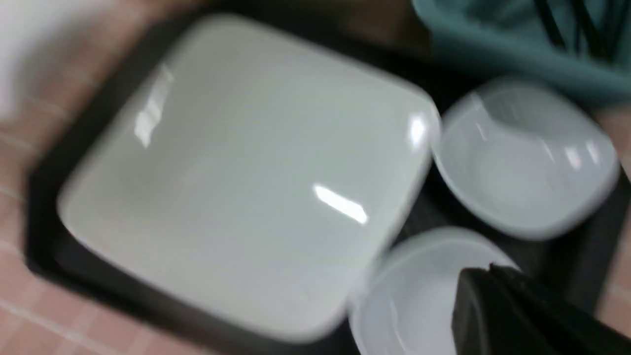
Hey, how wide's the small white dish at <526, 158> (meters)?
0.14
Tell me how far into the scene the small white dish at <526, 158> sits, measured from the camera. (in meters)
0.38
